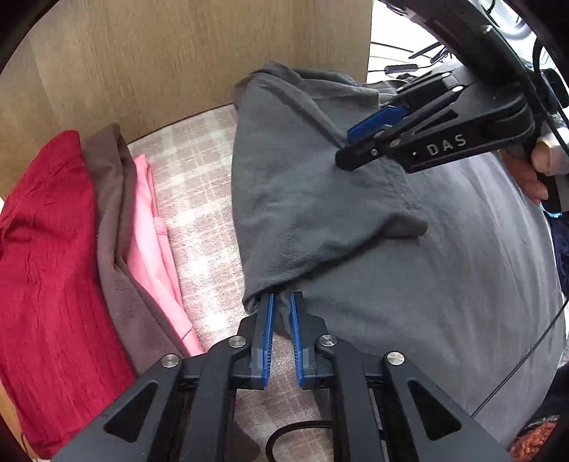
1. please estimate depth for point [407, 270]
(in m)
0.139
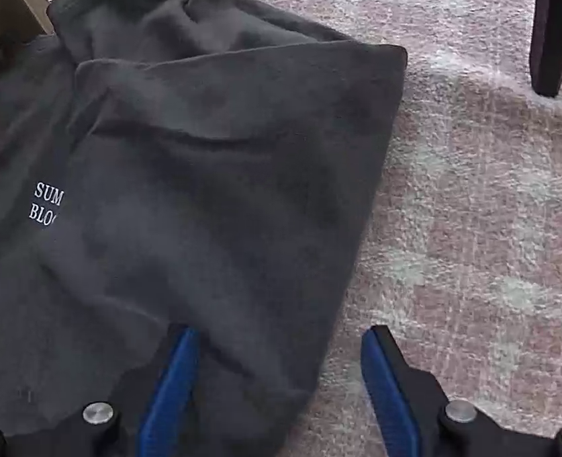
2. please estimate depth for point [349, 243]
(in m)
0.129
